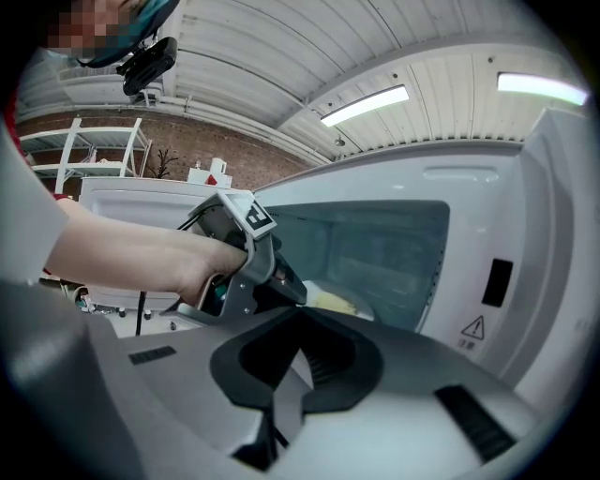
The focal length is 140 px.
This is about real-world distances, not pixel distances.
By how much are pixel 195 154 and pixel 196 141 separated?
0.221 metres

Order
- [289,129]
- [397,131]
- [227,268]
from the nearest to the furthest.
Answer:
[227,268], [397,131], [289,129]

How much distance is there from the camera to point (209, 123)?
1.688 meters

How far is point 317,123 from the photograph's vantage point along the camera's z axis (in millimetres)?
2072

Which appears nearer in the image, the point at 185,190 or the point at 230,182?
the point at 185,190

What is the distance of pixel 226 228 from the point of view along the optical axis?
14.5cm

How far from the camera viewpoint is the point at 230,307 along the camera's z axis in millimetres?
98

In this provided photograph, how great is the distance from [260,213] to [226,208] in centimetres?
4.1

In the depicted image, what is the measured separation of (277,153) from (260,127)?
27.11 inches

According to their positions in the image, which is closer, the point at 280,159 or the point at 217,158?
the point at 217,158

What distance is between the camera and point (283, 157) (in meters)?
2.622

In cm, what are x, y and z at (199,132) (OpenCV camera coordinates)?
(-156.9, -162.4, 163.4)

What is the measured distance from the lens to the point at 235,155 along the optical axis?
81.67 inches

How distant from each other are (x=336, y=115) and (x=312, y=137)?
47.31 inches

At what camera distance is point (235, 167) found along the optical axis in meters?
2.119

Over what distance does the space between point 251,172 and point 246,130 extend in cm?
70.6

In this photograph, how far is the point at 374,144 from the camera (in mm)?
2370

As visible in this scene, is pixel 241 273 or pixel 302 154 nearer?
pixel 241 273

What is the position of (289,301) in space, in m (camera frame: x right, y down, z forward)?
(-0.013, 0.081, 0.167)

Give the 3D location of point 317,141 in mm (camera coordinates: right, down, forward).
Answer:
(366, -2003, 2631)

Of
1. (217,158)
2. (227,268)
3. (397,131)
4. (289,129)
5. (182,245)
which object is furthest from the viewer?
(289,129)

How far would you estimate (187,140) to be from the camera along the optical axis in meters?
1.562

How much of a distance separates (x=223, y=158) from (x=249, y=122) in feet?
2.327
